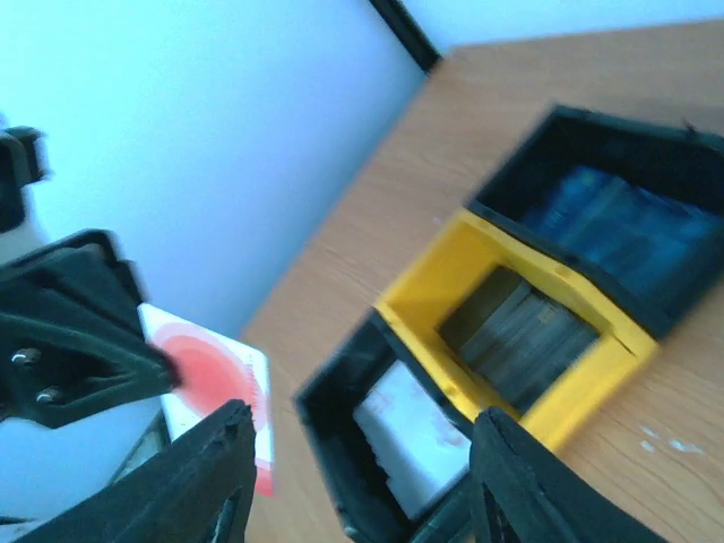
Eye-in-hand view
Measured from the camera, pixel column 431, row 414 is 15.1 inches away.
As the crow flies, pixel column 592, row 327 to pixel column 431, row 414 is 5.9 inches.
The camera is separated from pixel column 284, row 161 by 28.2 inches.
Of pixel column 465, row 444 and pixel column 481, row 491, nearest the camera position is pixel column 481, row 491.
